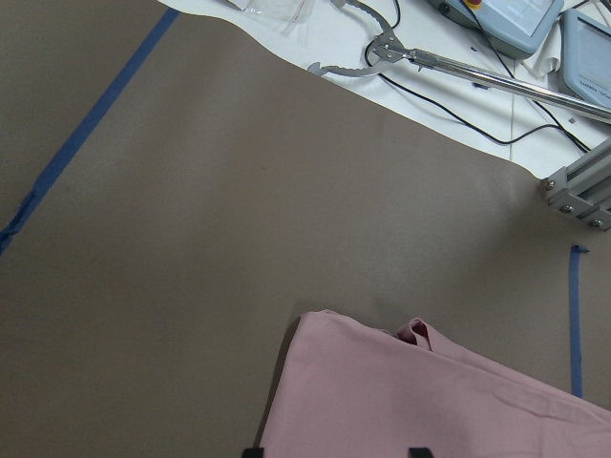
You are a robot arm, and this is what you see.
### Along the viewing direction, how far away is pixel x=91, y=235 in centimetres?
27.1 cm

### If I'm looking through this camera, how far away is pixel x=262, y=271 in centimetres?
29.5 cm

### Along the viewing direction, how far away is pixel x=217, y=237 in centimetres?
29.6 cm

### does pixel x=198, y=239 exceed 67 cm in distance from the camera
Reply YES or NO.
NO

### Which is at a greater distance from the camera, pixel x=183, y=53 or pixel x=399, y=434?
Pixel x=183, y=53

### How far does pixel x=91, y=235 sit from pixel x=217, y=237 in centimetres?
7.6 cm

### If I'm looking through this camera, how far away is pixel x=602, y=54 in centimetres?
73.2 cm

